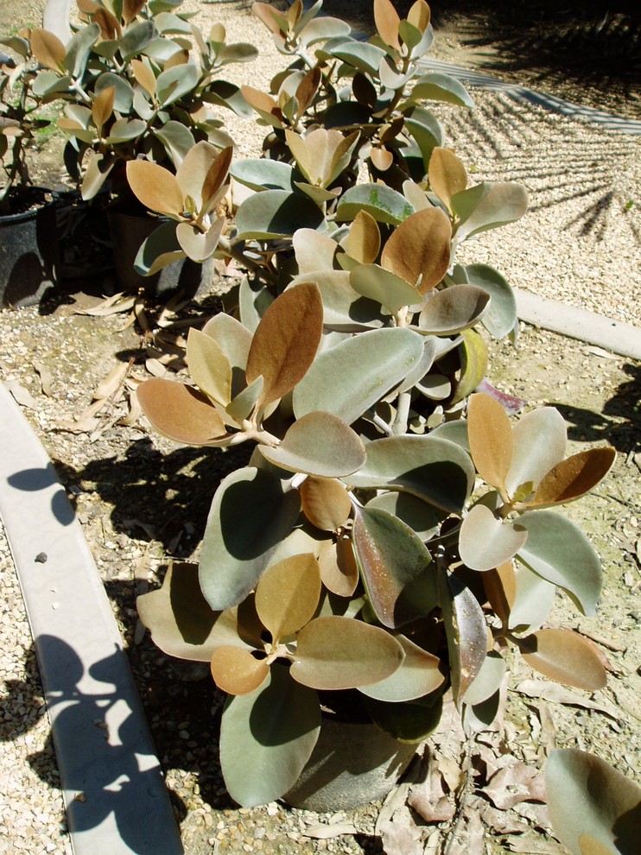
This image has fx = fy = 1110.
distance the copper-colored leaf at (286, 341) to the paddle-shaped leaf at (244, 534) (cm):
15.3
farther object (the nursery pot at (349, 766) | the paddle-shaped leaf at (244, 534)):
nursery pot
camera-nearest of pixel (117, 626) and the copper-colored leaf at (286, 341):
copper-colored leaf at (286, 341)
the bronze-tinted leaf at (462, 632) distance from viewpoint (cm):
86.7
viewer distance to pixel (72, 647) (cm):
125.2
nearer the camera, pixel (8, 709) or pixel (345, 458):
pixel (345, 458)
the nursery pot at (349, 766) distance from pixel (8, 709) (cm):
39.9
